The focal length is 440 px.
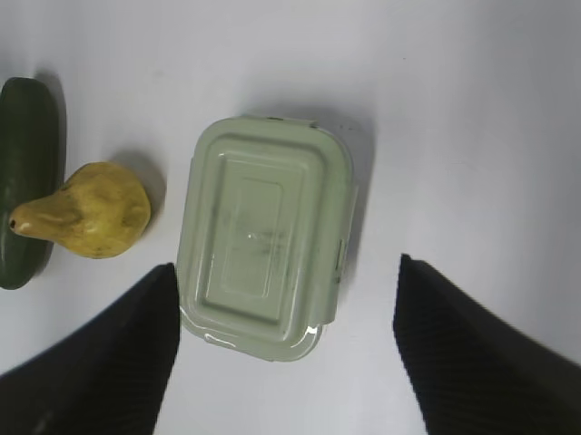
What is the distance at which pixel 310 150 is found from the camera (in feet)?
0.83

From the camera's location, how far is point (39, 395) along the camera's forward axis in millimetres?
64

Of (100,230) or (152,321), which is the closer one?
(152,321)

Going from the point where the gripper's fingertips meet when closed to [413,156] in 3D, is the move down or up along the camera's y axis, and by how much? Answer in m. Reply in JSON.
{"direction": "up", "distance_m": 0.055}

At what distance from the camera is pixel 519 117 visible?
0.27 m

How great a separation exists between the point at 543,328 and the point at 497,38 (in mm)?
178

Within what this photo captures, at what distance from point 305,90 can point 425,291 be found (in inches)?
9.30

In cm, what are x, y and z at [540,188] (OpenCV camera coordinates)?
(14.8, -0.7, 26.9)

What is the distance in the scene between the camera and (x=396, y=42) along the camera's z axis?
0.29 meters

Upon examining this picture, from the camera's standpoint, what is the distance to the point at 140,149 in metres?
0.36

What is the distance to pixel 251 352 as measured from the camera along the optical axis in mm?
270

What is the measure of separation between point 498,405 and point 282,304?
0.20m

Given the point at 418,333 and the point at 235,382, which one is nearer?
the point at 418,333

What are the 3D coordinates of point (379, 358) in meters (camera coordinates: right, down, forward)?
(0.059, 0.107, 0.303)

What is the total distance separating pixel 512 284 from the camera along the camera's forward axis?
276 mm

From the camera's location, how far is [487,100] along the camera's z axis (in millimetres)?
276

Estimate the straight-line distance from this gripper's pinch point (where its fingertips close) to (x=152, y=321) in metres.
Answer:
0.04

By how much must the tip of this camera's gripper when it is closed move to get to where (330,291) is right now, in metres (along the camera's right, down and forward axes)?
(0.023, 0.027, 0.137)

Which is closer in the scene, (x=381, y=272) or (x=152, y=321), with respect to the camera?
(x=152, y=321)

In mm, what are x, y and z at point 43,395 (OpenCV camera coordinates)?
(-35, 28, 64)

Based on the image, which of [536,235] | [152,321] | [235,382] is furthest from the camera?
[235,382]

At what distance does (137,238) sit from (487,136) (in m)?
0.25

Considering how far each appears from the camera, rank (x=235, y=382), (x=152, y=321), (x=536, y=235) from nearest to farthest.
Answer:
(x=152, y=321) < (x=536, y=235) < (x=235, y=382)

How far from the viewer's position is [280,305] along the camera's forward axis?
0.26 m

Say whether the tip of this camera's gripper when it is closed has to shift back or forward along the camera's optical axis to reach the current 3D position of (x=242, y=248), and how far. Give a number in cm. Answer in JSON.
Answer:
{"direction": "forward", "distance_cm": 14.6}

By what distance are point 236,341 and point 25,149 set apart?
231 millimetres

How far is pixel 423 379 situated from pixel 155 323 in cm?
6.2
